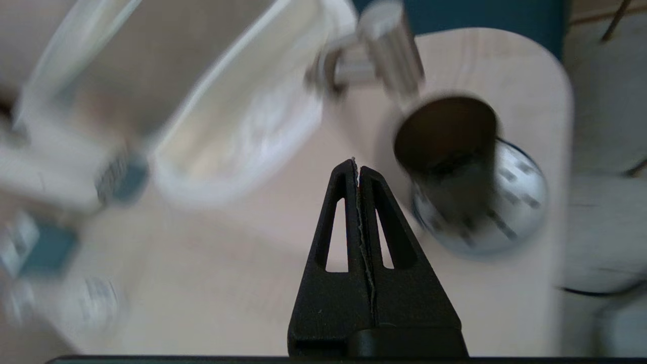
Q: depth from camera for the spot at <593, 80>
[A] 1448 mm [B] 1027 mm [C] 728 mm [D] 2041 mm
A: [B] 1027 mm
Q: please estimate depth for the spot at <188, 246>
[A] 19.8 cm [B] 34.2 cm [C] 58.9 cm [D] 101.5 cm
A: [C] 58.9 cm
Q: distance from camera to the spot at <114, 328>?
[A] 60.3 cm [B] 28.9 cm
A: [A] 60.3 cm
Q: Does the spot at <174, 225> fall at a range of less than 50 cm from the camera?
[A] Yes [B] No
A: [B] No
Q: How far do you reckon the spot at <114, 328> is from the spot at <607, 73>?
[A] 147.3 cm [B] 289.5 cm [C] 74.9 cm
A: [A] 147.3 cm
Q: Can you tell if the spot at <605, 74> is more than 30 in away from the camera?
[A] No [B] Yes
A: [B] Yes
